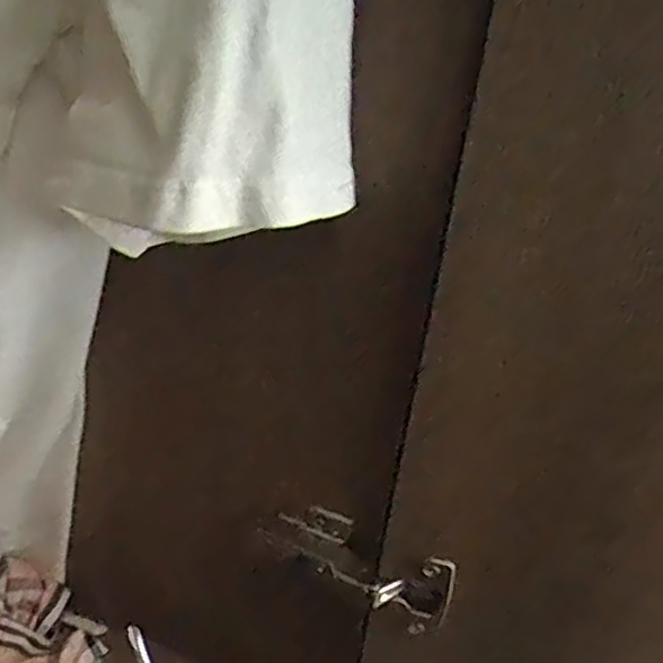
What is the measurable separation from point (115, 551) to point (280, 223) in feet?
1.118

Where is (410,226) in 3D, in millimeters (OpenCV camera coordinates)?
(36, -48, 315)

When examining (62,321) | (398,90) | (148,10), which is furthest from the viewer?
(62,321)

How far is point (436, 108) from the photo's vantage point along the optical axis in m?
0.280

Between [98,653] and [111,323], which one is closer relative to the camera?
[111,323]

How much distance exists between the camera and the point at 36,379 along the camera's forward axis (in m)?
0.393

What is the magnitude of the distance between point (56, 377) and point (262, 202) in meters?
0.212

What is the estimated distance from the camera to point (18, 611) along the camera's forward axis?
0.488 meters

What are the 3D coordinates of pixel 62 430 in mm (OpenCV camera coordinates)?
(-171, 63, 440)

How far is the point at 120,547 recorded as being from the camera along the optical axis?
49.4 centimetres

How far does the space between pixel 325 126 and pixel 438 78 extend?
5.0cm

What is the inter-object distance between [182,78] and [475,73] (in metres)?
0.108

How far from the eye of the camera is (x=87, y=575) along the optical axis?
1.709 feet

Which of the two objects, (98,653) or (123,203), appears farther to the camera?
(98,653)

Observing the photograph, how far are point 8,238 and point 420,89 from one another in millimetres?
197

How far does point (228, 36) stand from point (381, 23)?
0.278 ft

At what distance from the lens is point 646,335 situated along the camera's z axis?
29.7cm

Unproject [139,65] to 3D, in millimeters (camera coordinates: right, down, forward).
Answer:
(-65, -90, 236)

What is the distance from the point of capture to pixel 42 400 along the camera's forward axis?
0.412 metres

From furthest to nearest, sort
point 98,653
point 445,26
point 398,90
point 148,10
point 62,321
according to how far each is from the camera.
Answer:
1. point 98,653
2. point 62,321
3. point 398,90
4. point 445,26
5. point 148,10

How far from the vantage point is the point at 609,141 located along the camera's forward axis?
0.246 metres

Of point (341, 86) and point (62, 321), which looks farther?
point (62, 321)

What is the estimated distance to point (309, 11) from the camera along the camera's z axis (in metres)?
0.241
